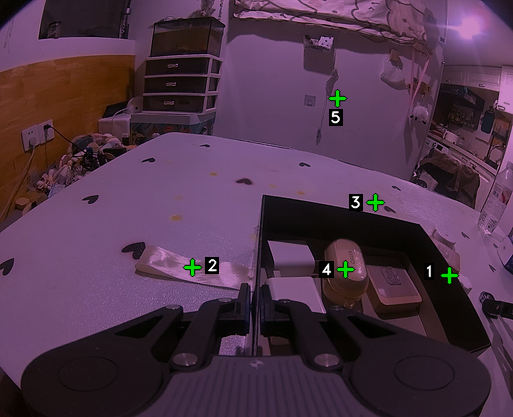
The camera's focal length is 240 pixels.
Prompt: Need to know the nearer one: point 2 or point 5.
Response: point 2

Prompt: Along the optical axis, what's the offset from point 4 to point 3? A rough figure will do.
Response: 23 cm

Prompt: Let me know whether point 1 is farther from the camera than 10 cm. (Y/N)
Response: Y

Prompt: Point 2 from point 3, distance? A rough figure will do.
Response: 37 cm

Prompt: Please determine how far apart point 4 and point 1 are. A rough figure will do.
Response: 11 cm

